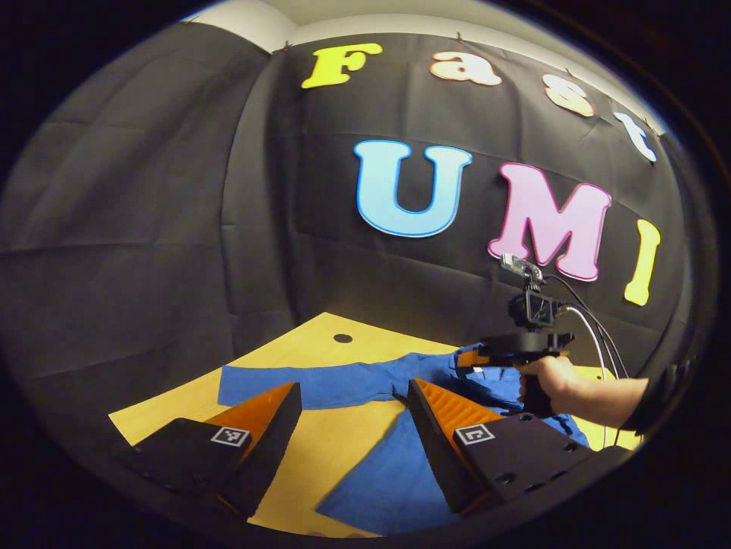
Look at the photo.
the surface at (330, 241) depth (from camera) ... 753 millimeters
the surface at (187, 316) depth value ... 658 millimeters
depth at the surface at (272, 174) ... 742 millimeters
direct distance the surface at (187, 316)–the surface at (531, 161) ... 1197 millimeters
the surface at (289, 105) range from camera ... 654 millimeters
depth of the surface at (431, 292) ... 689 millimeters
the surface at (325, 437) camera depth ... 298 millimeters
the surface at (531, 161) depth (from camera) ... 484 millimeters
